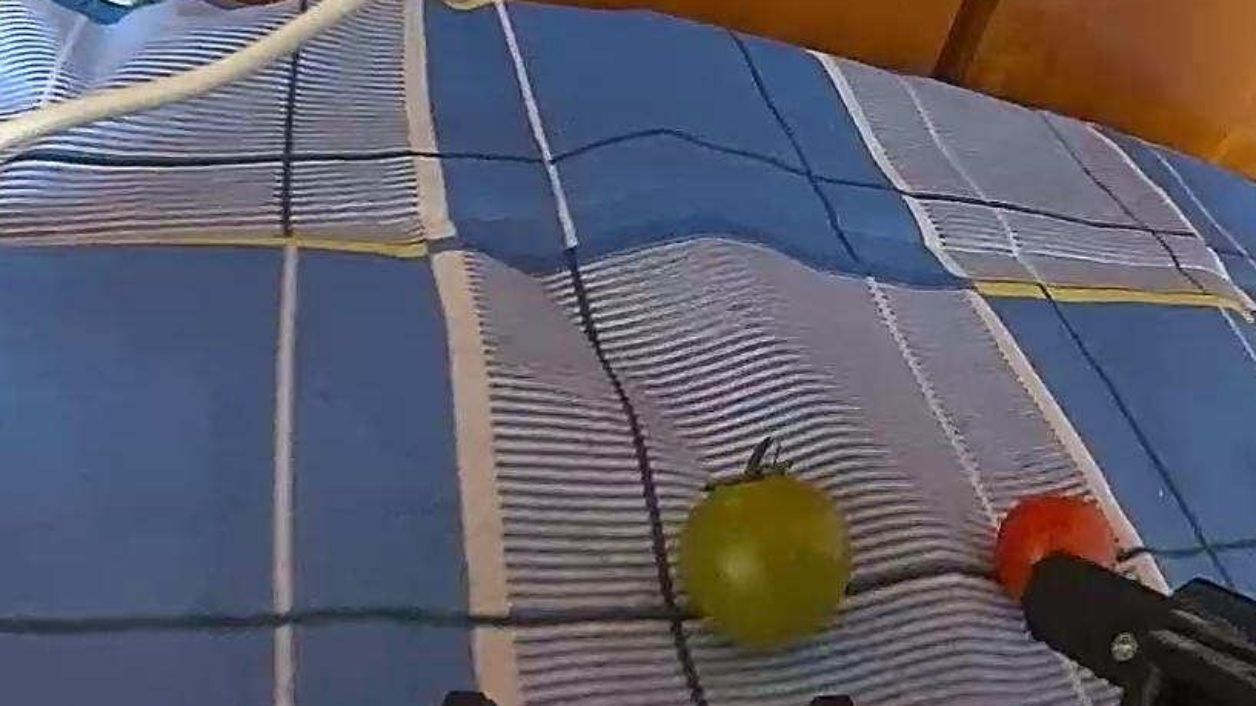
**Question:** Suppose the red tomato at pixel (1040,526) stays put and the green tomato at pixel (767,540) is blown toward it. Would the green tomato at pixel (767,540) drift to the right in the photo?
**Answer:** Yes.

**Question:** If a vertical crop line were drawn between the red tomato at pixel (1040,526) and the green tomato at pixel (767,540), which side, right or left, should you keep to retain the green tomato at pixel (767,540)?
**Answer:** Left.

